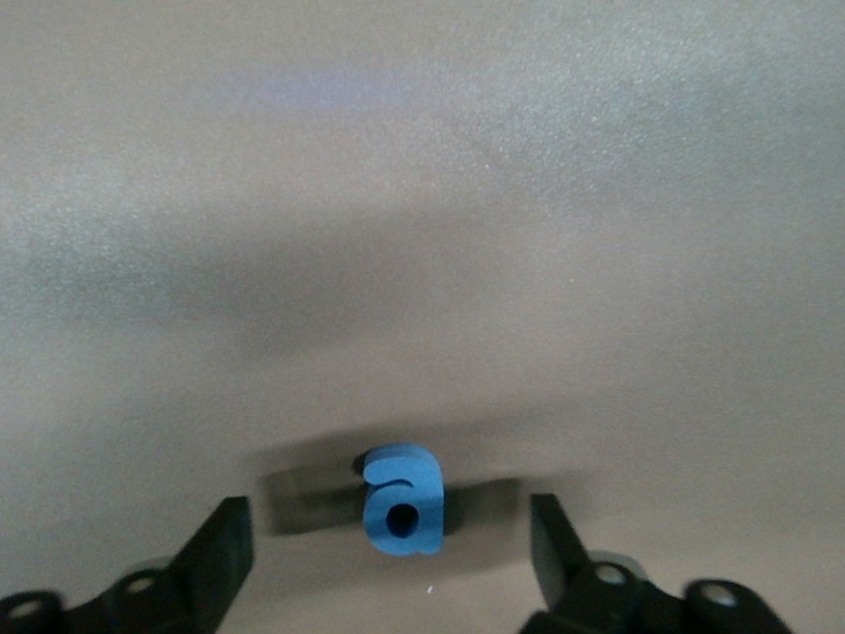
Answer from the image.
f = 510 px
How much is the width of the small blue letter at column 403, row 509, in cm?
2.2 centimetres

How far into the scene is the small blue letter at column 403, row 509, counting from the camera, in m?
0.157 metres

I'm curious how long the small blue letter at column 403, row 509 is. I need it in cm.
3.4 centimetres

